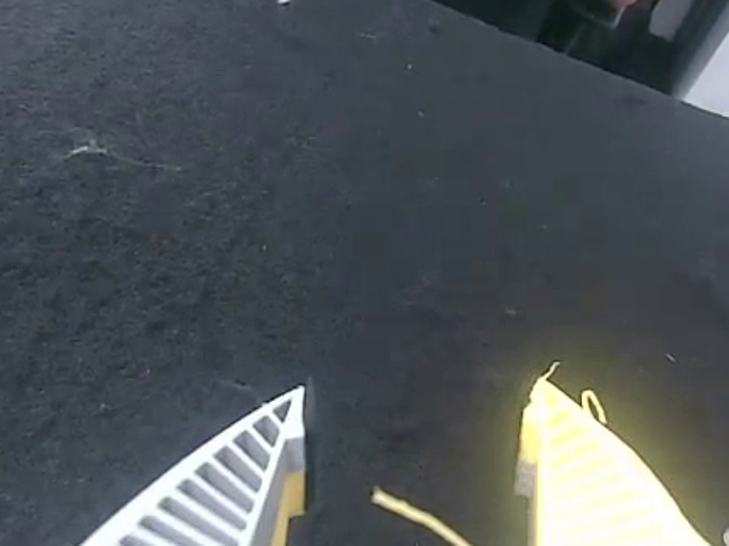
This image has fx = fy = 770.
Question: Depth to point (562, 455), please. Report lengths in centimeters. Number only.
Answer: 11.7

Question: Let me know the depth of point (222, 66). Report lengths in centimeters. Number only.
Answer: 33.9

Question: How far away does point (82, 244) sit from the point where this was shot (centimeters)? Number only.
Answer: 25.5

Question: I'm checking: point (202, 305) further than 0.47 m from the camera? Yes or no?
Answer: No

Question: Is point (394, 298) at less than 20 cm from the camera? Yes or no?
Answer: No

